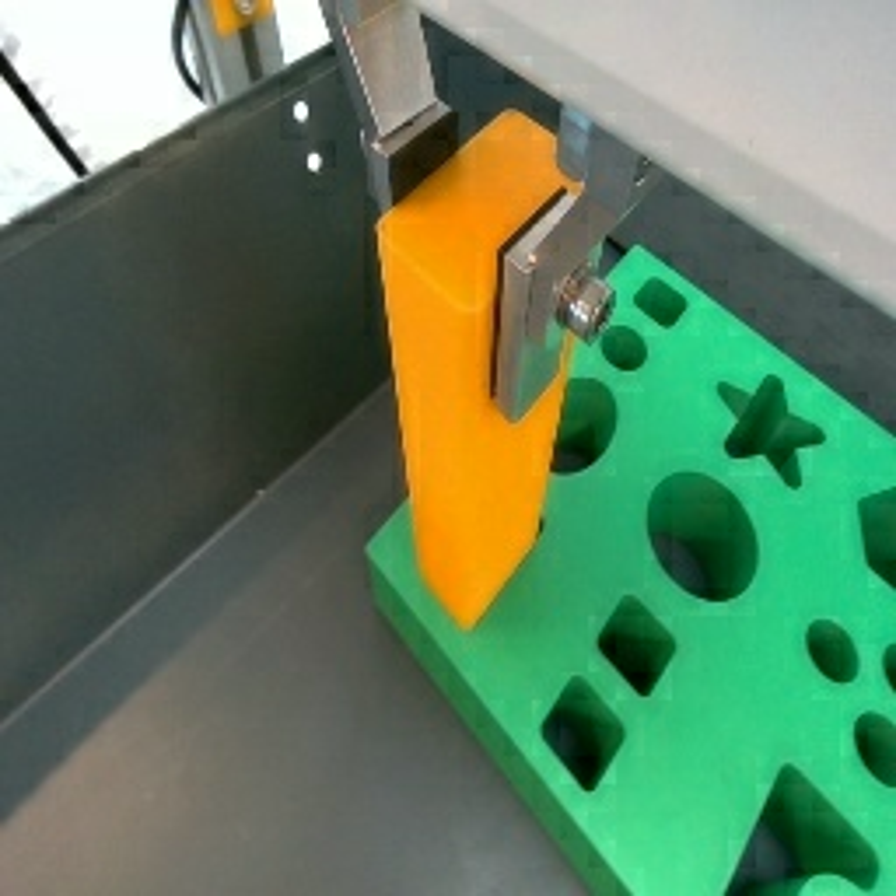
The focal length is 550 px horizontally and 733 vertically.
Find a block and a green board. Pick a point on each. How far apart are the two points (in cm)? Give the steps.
Block: at (477, 481), depth ≈ 16.2 cm
Green board: at (687, 673), depth ≈ 23.1 cm
Difference in the image plane ≈ 11.5 cm
Depth difference = 23.1 − 16.2 = 6.9 cm
Distance = √(difference in the image plane² + depth difference²) = √(11.5² + 6.9²) = 13.4 cm
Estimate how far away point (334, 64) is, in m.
0.268
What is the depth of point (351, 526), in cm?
31.4
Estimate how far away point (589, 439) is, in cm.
32.6
